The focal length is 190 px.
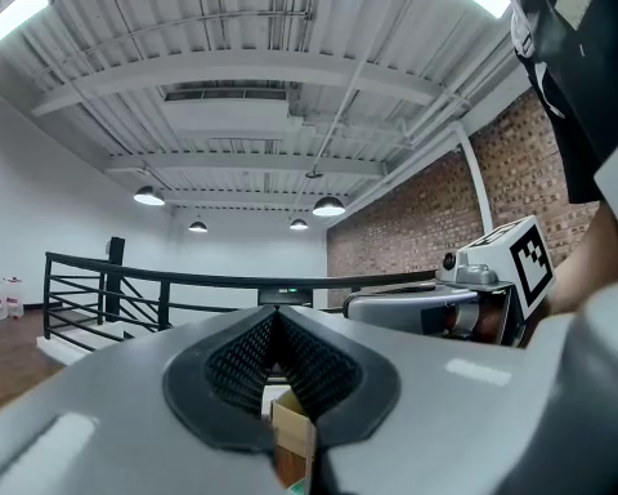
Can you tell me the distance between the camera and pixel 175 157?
105.63 inches

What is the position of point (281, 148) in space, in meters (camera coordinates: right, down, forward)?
(-0.442, -1.693, 3.049)

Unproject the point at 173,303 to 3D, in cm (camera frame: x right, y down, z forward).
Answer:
(-92.3, 42.8, 116.0)

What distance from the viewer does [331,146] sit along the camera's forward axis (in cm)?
303.1

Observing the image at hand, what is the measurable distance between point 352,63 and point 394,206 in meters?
2.646

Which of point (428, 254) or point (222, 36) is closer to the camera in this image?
point (222, 36)

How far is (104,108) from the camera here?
1311mm

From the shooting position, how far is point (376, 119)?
7.575 feet

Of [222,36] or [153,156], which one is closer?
[222,36]

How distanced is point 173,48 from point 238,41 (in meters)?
0.674

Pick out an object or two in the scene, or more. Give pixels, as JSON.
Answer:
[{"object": "box", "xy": [296, 435]}]

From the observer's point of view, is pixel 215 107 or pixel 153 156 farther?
pixel 153 156

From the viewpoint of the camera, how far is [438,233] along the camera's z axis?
2.618m

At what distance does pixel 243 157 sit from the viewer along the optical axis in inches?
117.96

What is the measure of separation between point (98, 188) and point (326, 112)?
416.8cm

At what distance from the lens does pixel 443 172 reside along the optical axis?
2365 mm

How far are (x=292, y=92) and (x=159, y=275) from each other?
230.7 centimetres

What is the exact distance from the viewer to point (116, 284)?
1.864 m
